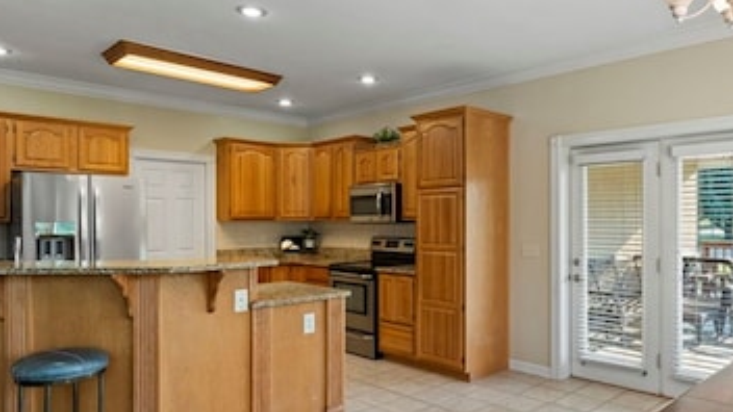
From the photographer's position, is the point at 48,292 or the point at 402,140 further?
the point at 402,140

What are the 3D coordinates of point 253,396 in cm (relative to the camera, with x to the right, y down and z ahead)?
(-62, 110, 330)

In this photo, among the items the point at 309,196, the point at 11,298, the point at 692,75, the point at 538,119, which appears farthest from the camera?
the point at 309,196

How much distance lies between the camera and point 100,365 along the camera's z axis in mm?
2838

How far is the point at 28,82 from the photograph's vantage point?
5609 mm

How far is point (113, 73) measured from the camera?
5426 millimetres

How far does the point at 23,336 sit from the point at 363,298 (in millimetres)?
3067

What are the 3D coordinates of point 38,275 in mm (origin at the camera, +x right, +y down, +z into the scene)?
(-1571, 353, 3024)

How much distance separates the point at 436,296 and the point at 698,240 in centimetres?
220

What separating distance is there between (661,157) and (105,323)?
3743 mm

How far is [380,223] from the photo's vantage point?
6.17 m

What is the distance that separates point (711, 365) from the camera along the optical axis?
11.8 ft

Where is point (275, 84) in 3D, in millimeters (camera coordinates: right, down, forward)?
(-754, -1083, 5207)

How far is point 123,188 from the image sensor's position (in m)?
5.47

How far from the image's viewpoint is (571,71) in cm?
439

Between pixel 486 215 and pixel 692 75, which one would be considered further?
pixel 486 215

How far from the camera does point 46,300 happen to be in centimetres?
309

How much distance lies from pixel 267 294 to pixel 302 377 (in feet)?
1.86

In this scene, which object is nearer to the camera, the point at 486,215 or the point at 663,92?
the point at 663,92

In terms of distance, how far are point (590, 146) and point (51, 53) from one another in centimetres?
434

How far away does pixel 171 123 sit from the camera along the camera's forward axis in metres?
6.38

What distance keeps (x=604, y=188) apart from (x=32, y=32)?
14.3ft

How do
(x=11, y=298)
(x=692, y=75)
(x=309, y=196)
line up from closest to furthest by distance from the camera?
(x=11, y=298) < (x=692, y=75) < (x=309, y=196)
